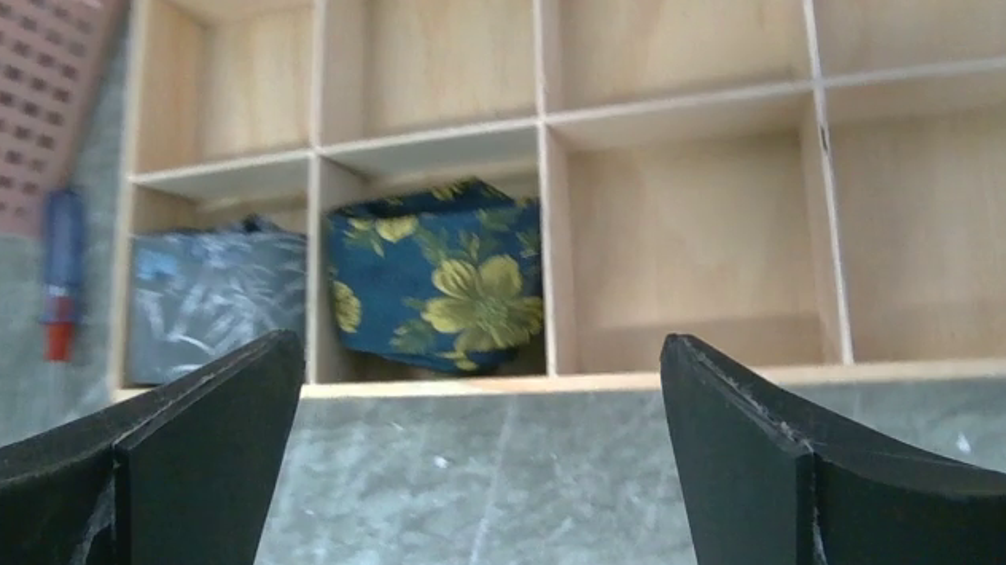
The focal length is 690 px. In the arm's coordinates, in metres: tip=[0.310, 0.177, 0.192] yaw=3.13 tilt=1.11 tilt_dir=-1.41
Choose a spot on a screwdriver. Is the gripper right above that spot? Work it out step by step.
Screwdriver: pixel (66, 217)
Spot straight below the gripper: (600, 374)
Offset right in the picture ≈ -0.325 m
Offset up in the picture ≈ 0.096 m
Picture right, in the arm's axes = (cos(yaw), sin(yaw)) = (cos(3.13), sin(3.13)) = (-1.000, 0.012)
Picture up, in the arm's axes = (-sin(yaw), cos(yaw)) = (-0.012, -1.000)
Move = offset right · picture right + offset up · picture up = -0.325 · (-1.000, 0.012) + 0.096 · (-0.012, -1.000) = (0.324, -0.100) m
New position = tip + move = (0.310, 0.177) + (0.324, -0.100) = (0.634, 0.077) m
Distance to move = √(0.324² + (-0.100)²) = 0.339 m
Lined up (within 0.02 m)? 0.339 ≥ 0.02, so no
